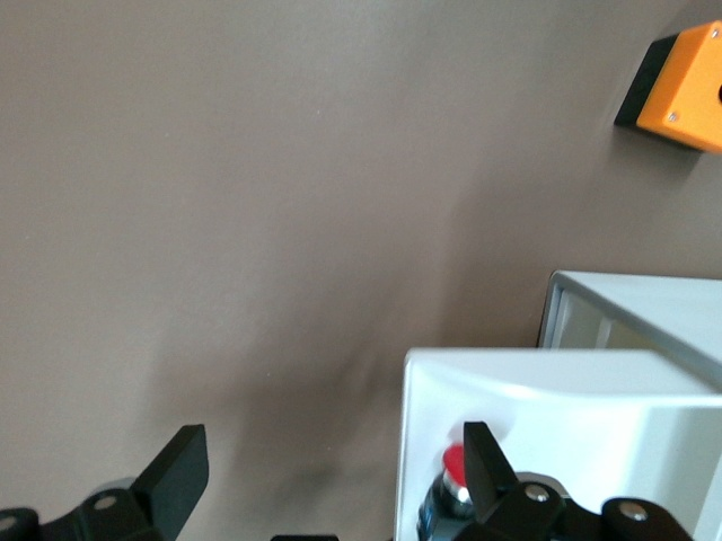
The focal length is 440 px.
Should the TCP slide left or right to align with the red cap? Answer in JSON.
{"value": "right"}
Tell me the along-axis distance from the gripper's tips to the red cap. (in mm) No need to be exact. Answer in JSON.
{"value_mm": 99}
